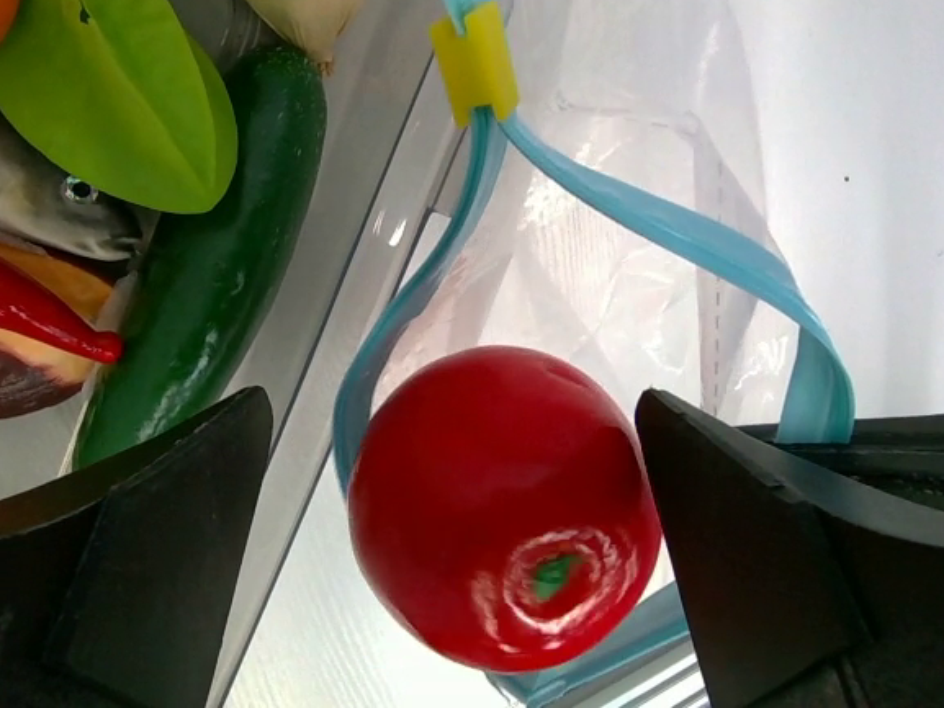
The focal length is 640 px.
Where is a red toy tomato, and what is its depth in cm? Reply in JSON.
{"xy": [506, 532], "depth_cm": 12.2}
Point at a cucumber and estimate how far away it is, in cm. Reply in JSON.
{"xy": [211, 270], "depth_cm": 21.1}
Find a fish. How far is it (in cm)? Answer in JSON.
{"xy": [0, 183], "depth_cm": 18.4}
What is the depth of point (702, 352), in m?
0.375
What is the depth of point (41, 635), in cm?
6.7
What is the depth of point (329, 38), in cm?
22.3
